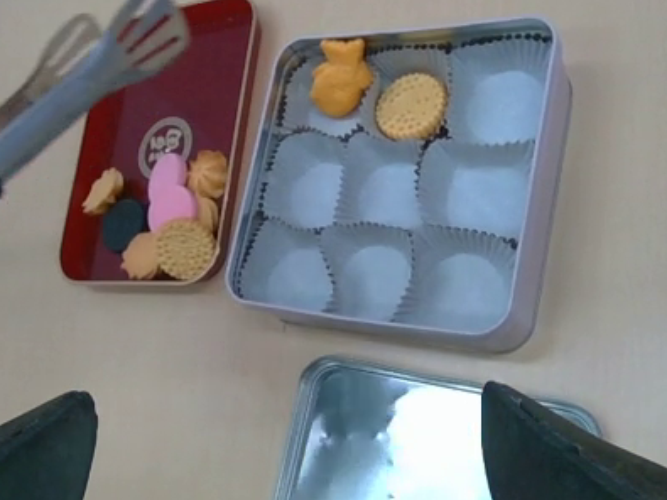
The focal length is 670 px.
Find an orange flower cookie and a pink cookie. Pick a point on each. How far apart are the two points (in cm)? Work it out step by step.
Orange flower cookie: pixel (341, 78), depth: about 43.7 cm
Pink cookie: pixel (176, 203), depth: about 49.5 cm
Difference across the image: about 14.0 cm
Depth difference = 49.5 - 43.7 = 5.8 cm
Total distance = sqrt(difference across the image^2 + depth difference^2) = sqrt(14.0^2 + 5.8^2) = 15.2 cm
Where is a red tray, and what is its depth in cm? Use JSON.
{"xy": [191, 110], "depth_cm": 54.6}
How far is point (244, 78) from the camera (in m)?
0.53
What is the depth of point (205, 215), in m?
0.49
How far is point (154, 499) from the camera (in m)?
0.48
